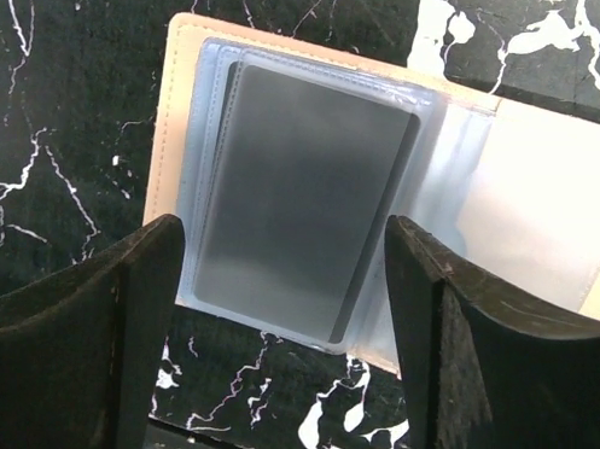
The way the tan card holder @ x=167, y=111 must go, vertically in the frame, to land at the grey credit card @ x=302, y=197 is down.
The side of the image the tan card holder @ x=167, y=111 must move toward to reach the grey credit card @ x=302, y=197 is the right.
